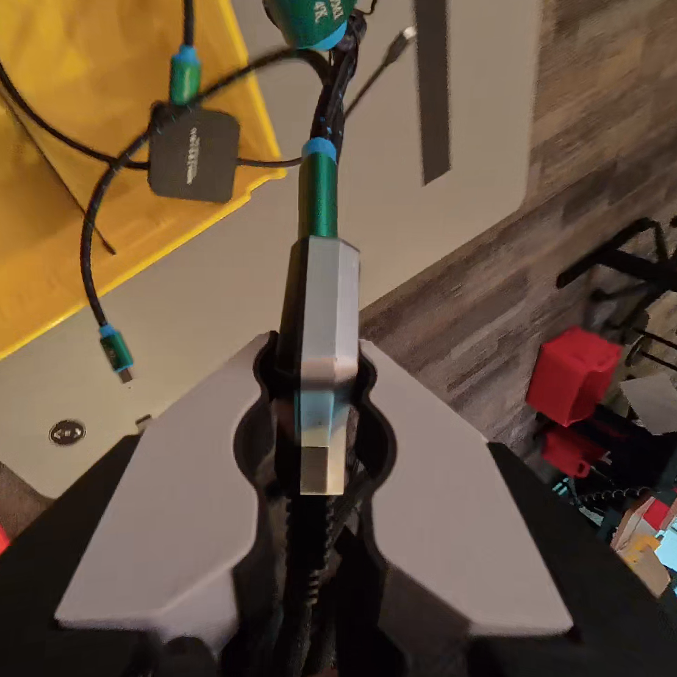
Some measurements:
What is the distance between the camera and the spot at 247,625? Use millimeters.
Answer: 70 millimeters
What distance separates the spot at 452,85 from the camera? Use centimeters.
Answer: 59.7 centimeters
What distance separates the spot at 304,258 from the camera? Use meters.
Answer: 0.120 meters
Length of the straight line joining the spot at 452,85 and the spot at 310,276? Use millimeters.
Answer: 564 millimeters
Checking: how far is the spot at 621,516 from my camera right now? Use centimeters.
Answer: 290.4 centimeters
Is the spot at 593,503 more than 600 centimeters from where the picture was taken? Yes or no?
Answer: no
